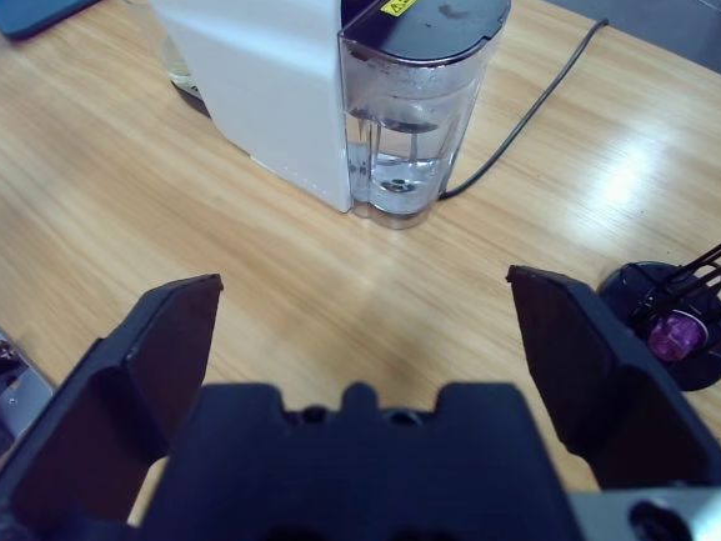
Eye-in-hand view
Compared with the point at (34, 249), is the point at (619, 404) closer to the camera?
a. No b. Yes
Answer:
b
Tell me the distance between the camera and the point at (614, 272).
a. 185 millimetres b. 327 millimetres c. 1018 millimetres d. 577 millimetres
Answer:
b
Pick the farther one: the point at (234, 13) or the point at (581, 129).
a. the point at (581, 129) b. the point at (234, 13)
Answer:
a
